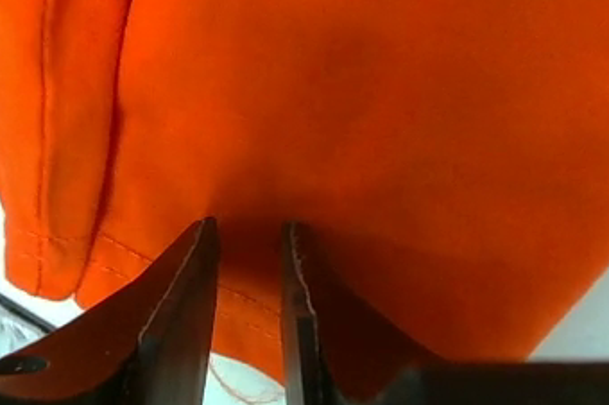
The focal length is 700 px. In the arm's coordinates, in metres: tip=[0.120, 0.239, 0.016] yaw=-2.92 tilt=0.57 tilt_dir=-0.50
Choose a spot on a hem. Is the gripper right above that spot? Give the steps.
Hem: pixel (244, 321)
Where the gripper would land: (254, 234)
Offset right in the picture ≈ -0.003 m
Offset up in the picture ≈ -0.026 m
Picture right, in the arm's axes = (cos(yaw), sin(yaw)) = (cos(-2.92), sin(-2.92)) = (-0.976, -0.220)
Picture up, in the arm's axes = (-sin(yaw), cos(yaw)) = (0.220, -0.976)
Move = offset right · picture right + offset up · picture up = -0.003 · (-0.976, -0.220) + (-0.026) · (0.220, -0.976) = (-0.003, 0.026) m
Target = tip + move = (0.120, 0.239) + (-0.003, 0.026) = (0.117, 0.265) m
Length of the move = √((-0.003)² + 0.026²) = 0.026 m
Lined up (within 0.02 m)? 0.026 ≥ 0.02, so no
